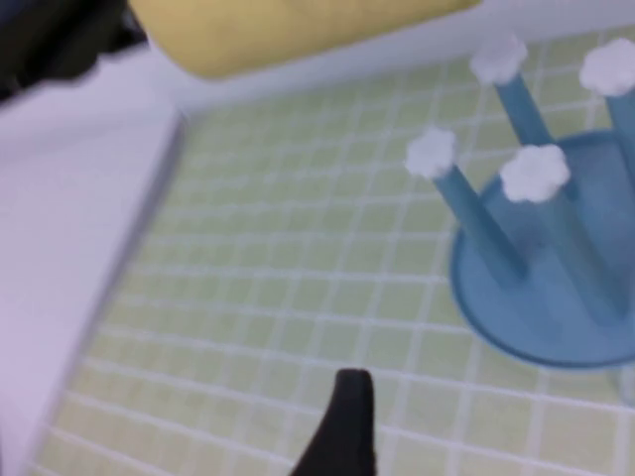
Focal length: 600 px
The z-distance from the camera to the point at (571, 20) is 21 inches.
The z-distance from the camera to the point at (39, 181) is 38 inches.
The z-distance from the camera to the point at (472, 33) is 23 inches.
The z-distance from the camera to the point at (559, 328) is 16 inches.
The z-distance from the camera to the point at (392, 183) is 22 inches.
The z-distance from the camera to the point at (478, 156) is 21 inches.
